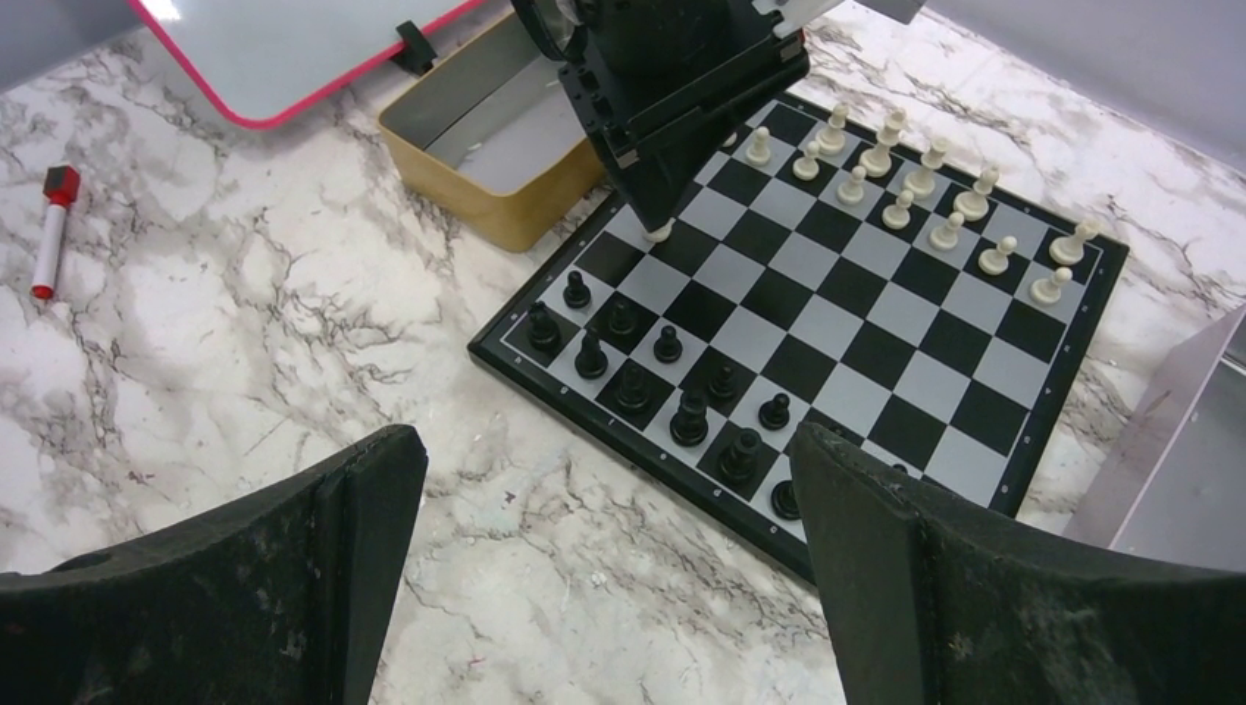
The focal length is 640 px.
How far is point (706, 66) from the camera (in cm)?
25.9
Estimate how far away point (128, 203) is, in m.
0.43
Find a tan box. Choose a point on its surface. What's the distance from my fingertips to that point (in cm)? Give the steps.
Where the fingertips would meet: pixel (603, 437), depth ≈ 14.9 cm
Tan box: pixel (491, 150), depth ≈ 44.5 cm
Ahead = object depth − fingertip depth = 44.5 − 14.9 = 29.6 cm
Right of the fingertips ≈ -8.9 cm
Down from the fingertips ≈ -16.3 cm
Straight-line distance = √(ahead² + right² + down²) = √(29.6² + (-8.9)² + (-16.3)²) = 34.9 cm
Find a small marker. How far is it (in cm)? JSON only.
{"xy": [62, 179], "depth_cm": 42.2}
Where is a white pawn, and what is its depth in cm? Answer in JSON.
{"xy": [992, 260], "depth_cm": 37.0}
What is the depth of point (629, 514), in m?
0.33
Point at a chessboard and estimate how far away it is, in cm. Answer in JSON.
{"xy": [816, 309], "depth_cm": 36.2}
